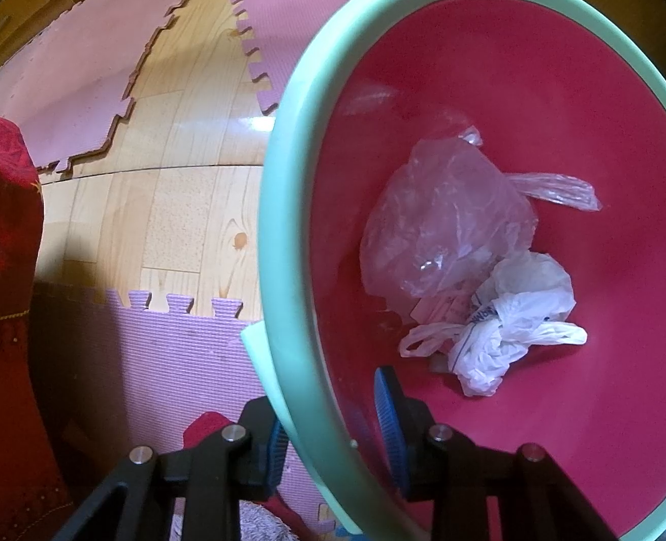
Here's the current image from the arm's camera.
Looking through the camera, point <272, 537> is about 20 centimeters away.
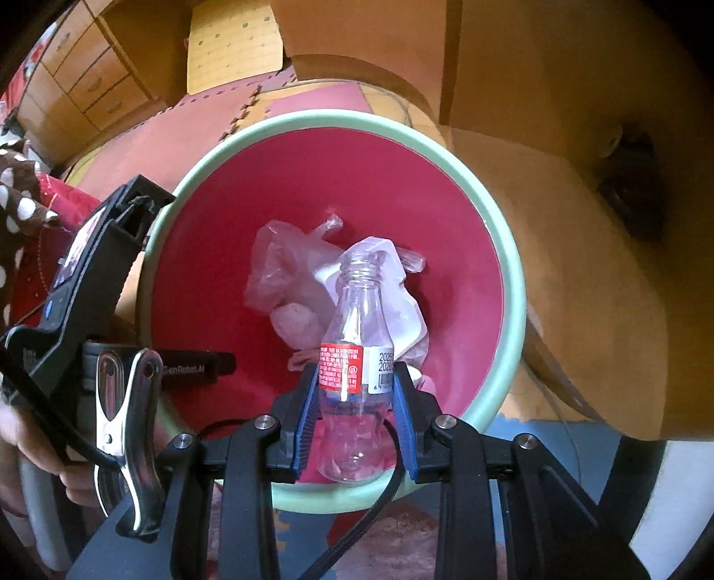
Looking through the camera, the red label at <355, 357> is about 11 centimeters away.
